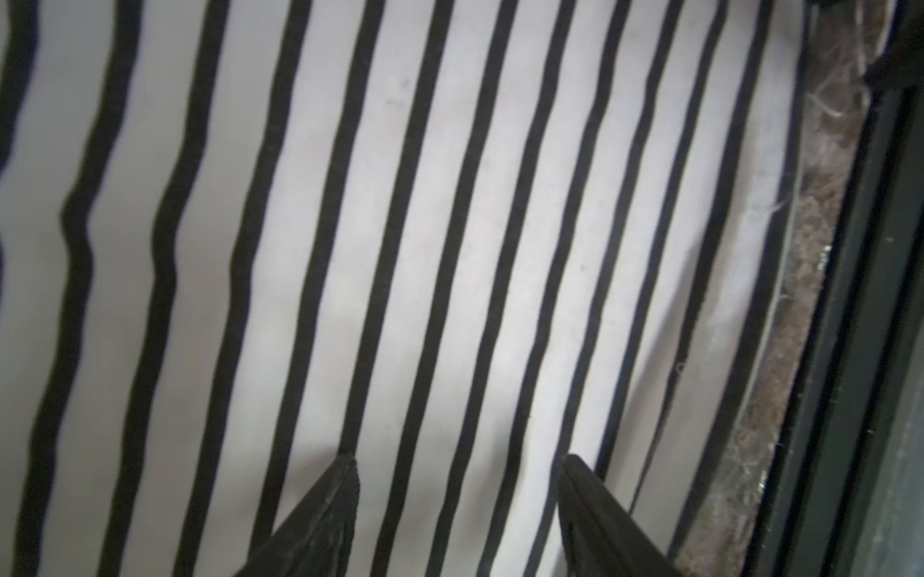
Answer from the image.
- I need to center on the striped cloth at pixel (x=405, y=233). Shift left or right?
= left
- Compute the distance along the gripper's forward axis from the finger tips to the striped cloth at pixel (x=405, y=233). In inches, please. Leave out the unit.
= 1.3
